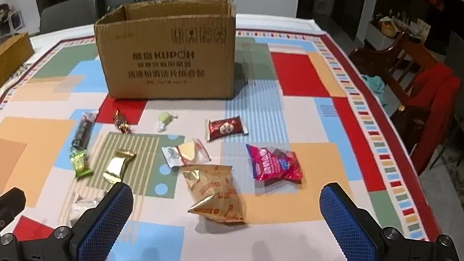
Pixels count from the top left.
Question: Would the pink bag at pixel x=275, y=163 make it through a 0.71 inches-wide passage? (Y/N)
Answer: N

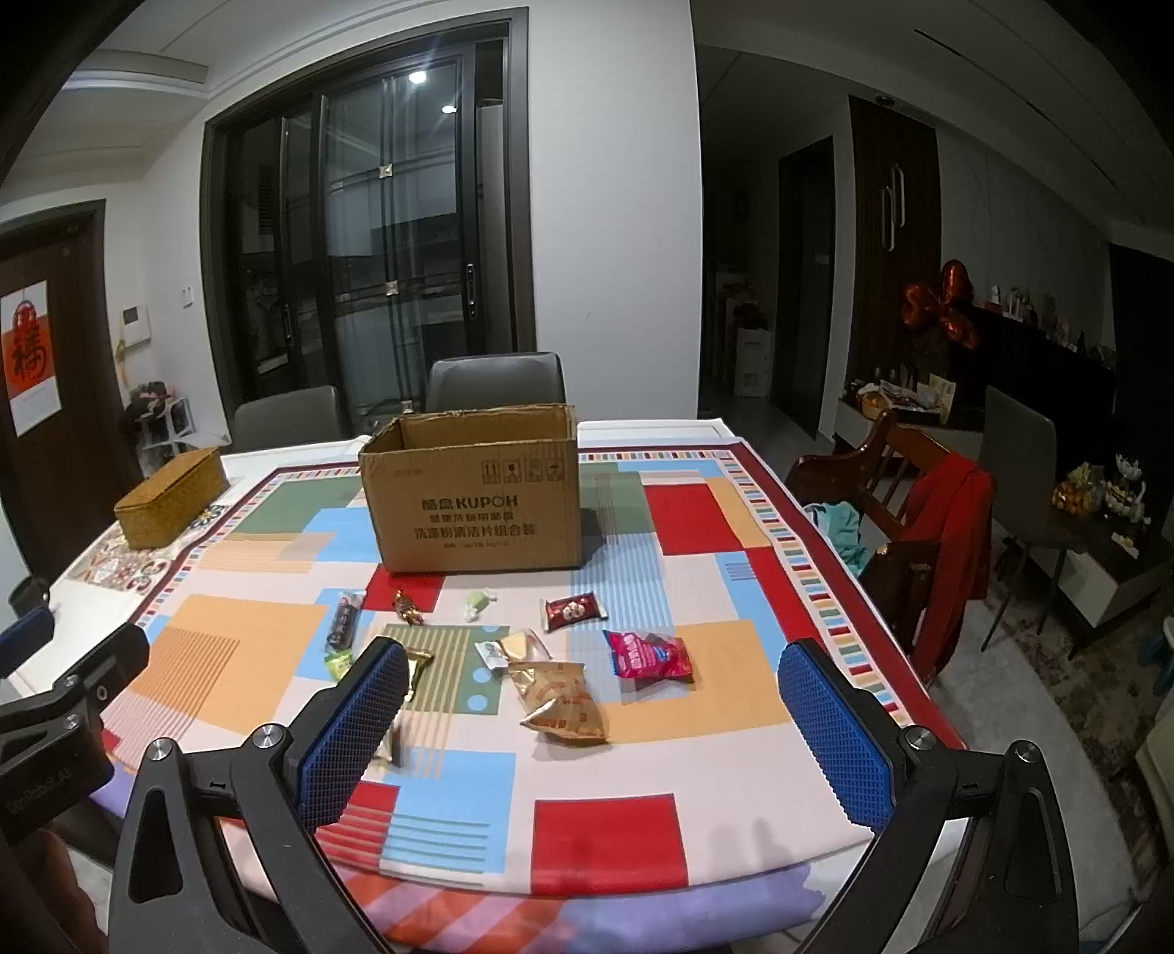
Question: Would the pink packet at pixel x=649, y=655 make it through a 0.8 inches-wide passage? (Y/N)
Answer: N

